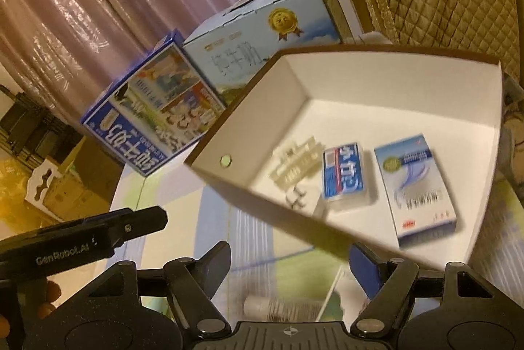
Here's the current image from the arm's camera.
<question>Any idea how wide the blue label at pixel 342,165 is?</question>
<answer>My estimate is 4.8 cm.</answer>
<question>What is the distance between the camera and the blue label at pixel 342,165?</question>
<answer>Approximately 33.4 cm.</answer>
